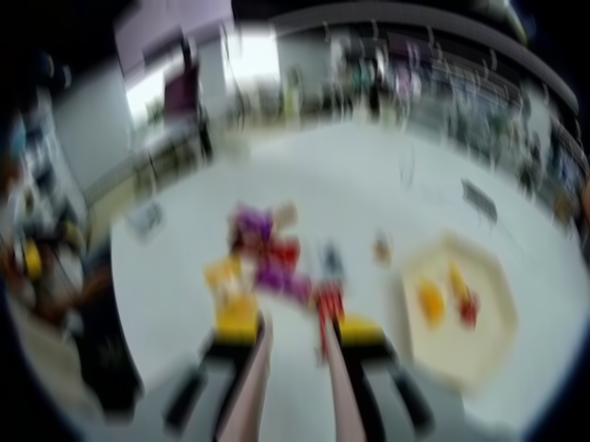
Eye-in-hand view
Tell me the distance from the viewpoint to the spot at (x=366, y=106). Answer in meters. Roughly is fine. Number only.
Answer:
0.75
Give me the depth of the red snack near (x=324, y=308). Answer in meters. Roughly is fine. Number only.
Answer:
0.19
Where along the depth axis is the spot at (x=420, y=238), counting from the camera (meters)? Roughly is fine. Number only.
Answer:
0.26
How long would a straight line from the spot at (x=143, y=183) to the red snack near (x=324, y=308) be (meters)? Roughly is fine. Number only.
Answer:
3.08
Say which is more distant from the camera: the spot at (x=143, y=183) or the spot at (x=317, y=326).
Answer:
spot at (x=143, y=183)
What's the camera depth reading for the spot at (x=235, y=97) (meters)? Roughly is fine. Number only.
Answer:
3.72
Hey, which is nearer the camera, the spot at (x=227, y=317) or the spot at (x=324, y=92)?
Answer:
spot at (x=227, y=317)
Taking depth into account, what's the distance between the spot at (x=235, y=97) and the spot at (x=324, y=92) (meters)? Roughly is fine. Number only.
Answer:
2.26
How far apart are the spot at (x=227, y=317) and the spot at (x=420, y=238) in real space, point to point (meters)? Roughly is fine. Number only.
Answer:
0.29
